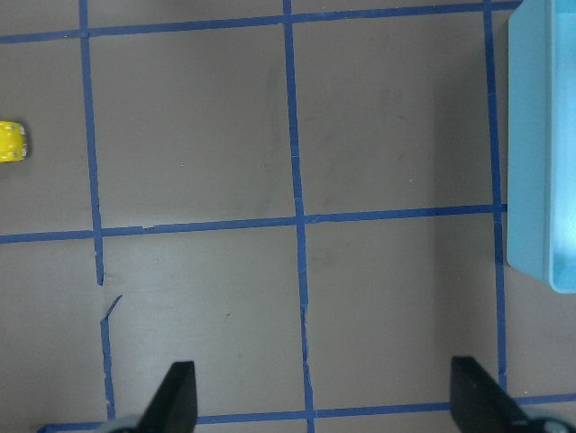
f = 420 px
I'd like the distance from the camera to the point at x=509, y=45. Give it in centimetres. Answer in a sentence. The camera sees the point at x=509, y=45 at a depth of 49.1cm.
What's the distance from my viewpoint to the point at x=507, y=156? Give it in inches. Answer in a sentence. Along the camera's viewing axis, the point at x=507, y=156 is 19.7in out.
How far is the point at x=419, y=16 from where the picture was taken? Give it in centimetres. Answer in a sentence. The z-distance from the camera to the point at x=419, y=16 is 49.6cm.
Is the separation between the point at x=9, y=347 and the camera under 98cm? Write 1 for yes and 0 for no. 1
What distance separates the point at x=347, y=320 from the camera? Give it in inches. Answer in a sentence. Along the camera's viewing axis, the point at x=347, y=320 is 20.2in out.
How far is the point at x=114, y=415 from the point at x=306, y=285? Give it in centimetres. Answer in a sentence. The estimated distance from the point at x=306, y=285 to the point at x=114, y=415 is 29.1cm.
